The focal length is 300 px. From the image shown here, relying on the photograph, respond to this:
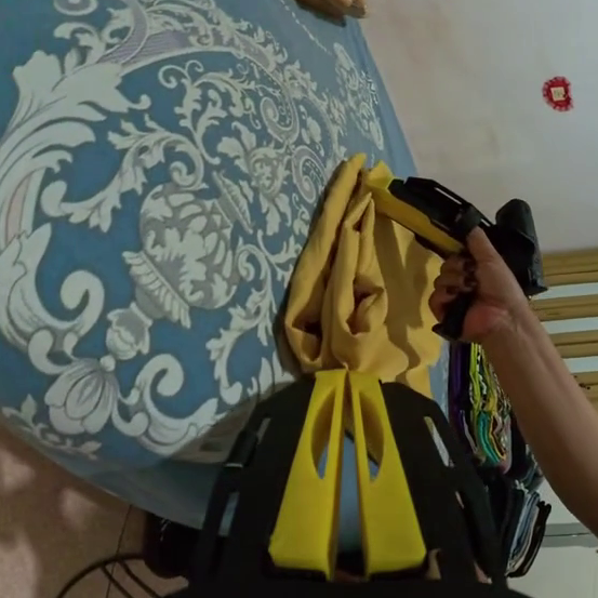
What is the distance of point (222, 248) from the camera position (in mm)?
216

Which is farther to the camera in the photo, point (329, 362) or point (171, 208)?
point (329, 362)

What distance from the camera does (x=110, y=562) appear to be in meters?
0.481

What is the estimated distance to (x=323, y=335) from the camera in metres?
0.259

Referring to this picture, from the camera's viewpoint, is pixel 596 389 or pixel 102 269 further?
pixel 596 389

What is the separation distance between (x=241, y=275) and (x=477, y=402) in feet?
3.494

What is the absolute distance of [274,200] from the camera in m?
0.288

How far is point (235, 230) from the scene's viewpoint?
0.233 metres

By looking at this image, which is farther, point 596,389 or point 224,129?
point 596,389

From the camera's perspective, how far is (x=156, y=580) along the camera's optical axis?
48.5cm

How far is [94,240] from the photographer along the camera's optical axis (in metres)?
0.137

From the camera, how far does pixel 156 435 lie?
0.144 meters

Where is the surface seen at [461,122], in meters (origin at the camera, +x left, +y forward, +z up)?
(-1.287, 2.220, 1.619)

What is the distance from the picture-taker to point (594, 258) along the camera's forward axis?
7.449 feet

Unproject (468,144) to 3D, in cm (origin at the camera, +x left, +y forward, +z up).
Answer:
(-141.4, 233.1, 148.2)

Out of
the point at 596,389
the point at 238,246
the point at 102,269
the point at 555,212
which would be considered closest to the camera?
the point at 102,269

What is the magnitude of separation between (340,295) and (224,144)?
0.160 m

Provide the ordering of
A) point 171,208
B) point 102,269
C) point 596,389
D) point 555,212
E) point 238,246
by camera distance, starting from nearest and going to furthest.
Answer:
point 102,269 < point 171,208 < point 238,246 < point 596,389 < point 555,212

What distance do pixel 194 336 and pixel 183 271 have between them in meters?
0.040

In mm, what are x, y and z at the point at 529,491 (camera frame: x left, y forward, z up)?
(-1245, 1082, -978)

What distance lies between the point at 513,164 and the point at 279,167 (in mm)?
2969

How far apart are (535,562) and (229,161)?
7.280 ft

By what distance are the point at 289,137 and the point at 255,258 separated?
7.17 inches
